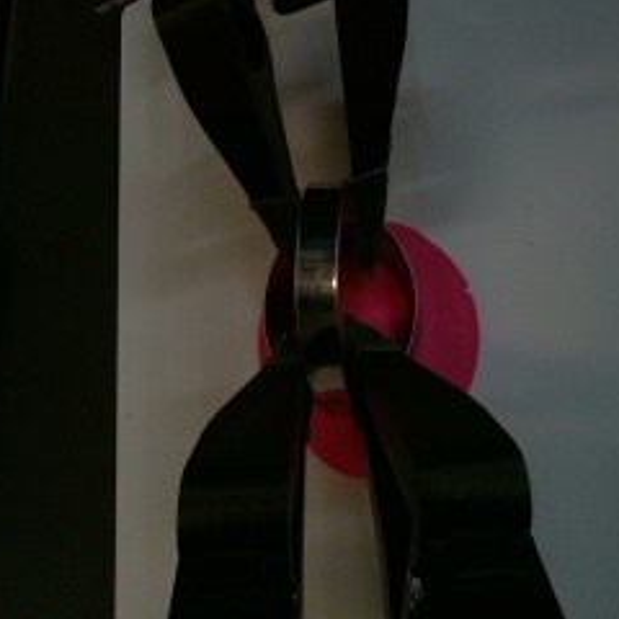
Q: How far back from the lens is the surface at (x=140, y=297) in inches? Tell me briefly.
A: Roughly 7.8 inches from the viewpoint.
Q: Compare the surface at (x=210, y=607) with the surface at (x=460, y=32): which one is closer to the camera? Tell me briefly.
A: The surface at (x=210, y=607) is closer.
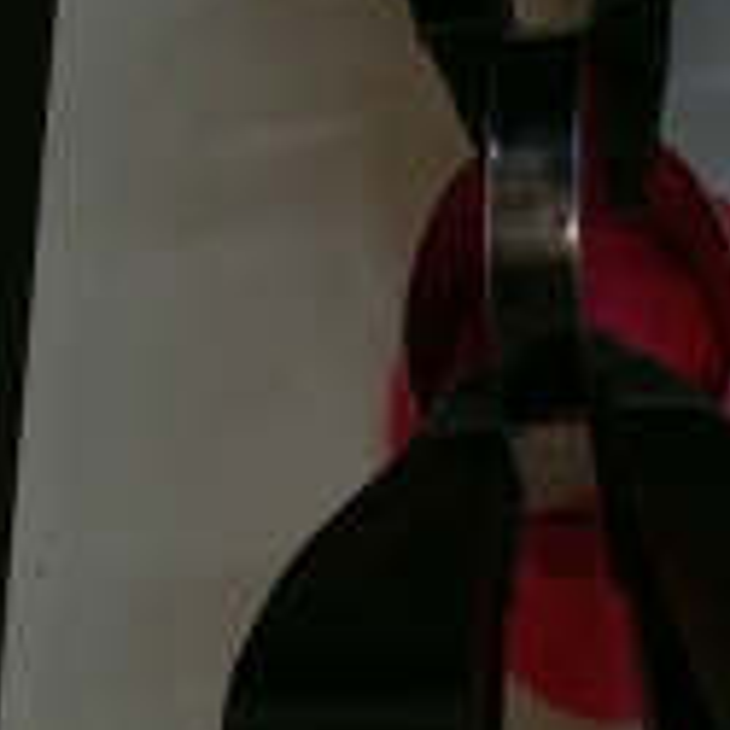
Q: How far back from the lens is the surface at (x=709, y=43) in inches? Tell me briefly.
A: Roughly 7.5 inches from the viewpoint.
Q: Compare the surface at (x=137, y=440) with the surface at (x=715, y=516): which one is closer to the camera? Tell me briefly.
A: The surface at (x=715, y=516) is closer.
